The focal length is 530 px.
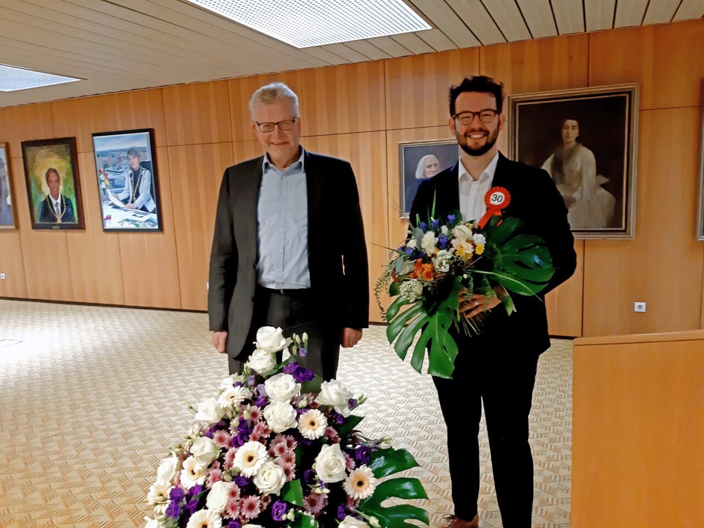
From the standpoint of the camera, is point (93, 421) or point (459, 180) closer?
point (459, 180)

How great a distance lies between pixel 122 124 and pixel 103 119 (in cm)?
36

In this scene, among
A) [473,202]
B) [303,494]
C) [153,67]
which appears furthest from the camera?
[153,67]

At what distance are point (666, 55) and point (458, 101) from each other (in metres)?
4.05

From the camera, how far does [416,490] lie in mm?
1141

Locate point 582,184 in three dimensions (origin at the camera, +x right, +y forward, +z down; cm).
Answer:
(226, 516, -78)

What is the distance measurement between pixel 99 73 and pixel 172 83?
0.96m

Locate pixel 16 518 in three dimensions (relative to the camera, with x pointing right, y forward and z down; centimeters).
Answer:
(-178, 279, 135)

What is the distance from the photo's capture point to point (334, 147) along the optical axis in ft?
20.9

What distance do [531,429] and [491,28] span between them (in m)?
3.53

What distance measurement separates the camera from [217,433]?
3.53ft

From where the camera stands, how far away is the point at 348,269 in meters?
2.37

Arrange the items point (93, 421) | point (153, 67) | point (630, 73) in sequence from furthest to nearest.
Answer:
1. point (153, 67)
2. point (630, 73)
3. point (93, 421)

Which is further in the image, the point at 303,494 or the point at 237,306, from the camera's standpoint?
the point at 237,306

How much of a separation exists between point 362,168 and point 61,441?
410 cm

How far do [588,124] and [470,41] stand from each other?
1.42 meters

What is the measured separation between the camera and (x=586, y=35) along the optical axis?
16.6 feet

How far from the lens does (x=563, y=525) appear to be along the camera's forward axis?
99.1 inches

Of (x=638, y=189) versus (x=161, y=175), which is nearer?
(x=638, y=189)

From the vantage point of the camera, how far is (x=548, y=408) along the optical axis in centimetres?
390

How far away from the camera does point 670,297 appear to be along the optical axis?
511 cm

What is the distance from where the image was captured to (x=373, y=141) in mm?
6141

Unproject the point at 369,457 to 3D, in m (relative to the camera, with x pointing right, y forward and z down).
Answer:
(0.04, 1.14, 0.42)
